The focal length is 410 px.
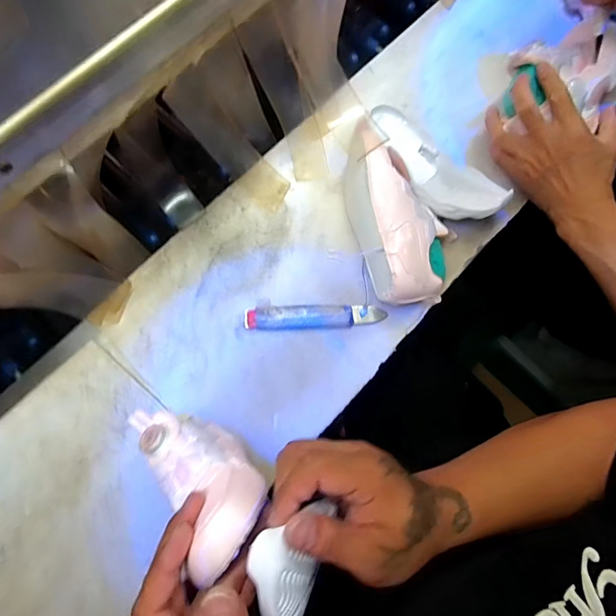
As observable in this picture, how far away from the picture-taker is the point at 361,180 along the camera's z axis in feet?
1.544

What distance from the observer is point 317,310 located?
0.488m

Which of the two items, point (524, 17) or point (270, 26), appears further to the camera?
point (524, 17)

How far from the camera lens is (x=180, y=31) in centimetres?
32.4

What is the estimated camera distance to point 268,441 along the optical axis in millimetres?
462

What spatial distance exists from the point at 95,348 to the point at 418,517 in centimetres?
40.5

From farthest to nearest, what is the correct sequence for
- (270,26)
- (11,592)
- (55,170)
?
(11,592)
(270,26)
(55,170)

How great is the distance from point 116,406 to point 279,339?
0.203 metres

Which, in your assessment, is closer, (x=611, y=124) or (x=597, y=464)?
(x=597, y=464)

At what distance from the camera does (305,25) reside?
0.417 meters

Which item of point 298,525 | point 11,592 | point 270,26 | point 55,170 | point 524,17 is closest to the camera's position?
point 298,525

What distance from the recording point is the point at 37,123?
0.294 metres

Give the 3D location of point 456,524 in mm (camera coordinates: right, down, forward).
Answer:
(107, 156, 300)

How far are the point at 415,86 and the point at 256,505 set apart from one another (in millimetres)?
563

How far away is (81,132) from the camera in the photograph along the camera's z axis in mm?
320

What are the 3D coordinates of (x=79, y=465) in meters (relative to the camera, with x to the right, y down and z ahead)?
(-0.256, 0.176, 0.461)

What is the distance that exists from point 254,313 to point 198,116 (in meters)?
0.223

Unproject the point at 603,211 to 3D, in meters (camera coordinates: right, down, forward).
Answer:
(0.323, -0.106, 0.445)

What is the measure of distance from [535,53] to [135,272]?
0.544 m

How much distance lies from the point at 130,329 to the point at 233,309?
12.6cm

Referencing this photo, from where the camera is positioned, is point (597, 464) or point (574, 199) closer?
point (597, 464)

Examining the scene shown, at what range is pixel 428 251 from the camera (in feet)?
1.508

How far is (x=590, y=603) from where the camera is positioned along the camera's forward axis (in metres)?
0.248
